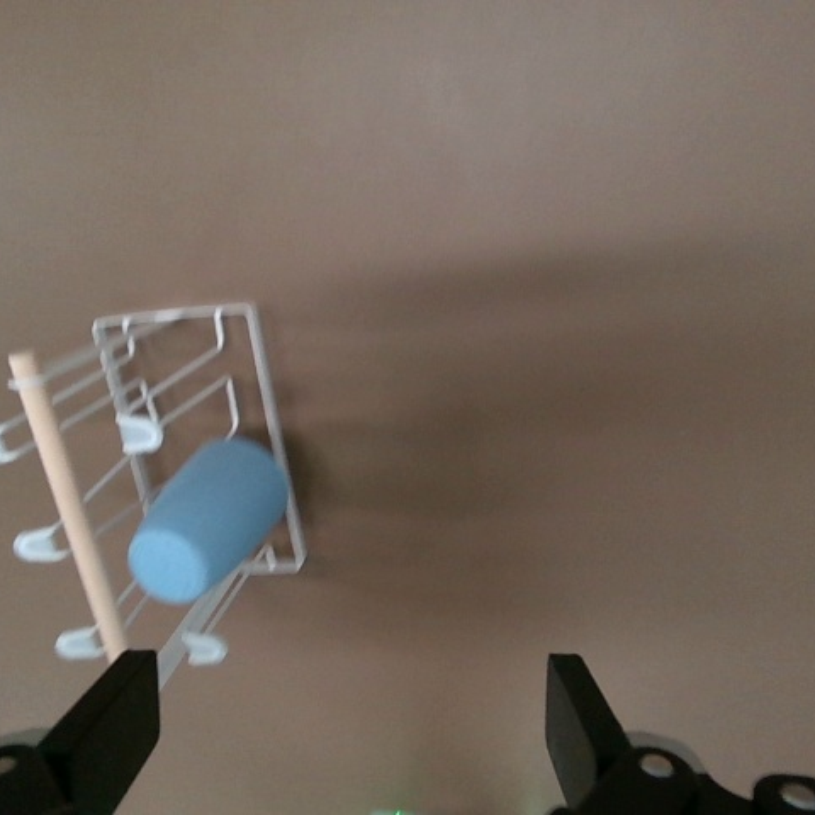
Alignment to the rack at <262, 382>, two components please: lateral and vertical. Answer in cm. Digits only. Count left and up as positive. Answer: 9.4, 5.7
Along the approach axis only, how far from the fingertips to the cup at <207, 520> in cm? Digits only. Answer: 25.3
After going 60 centimeters forward, am I still short of the rack at <262, 382>? Write 1 for yes and 0 for no. Answer: 0
Where does the cup at <207, 520> sit, left or right, with respect to the gripper? Answer: left
